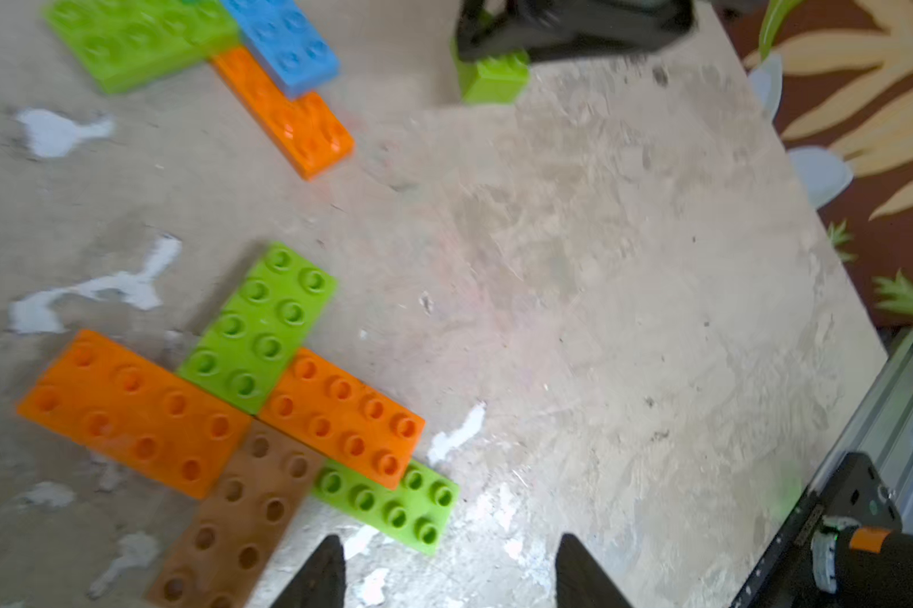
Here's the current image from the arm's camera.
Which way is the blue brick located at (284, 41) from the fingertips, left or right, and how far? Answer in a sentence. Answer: The lateral move that lines the hand up with the blue brick located at (284, 41) is 3.2 in to the left.
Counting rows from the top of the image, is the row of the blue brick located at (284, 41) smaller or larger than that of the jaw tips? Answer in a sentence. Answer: The row number is smaller for the blue brick located at (284, 41).
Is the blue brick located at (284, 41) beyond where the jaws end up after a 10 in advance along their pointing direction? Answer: no
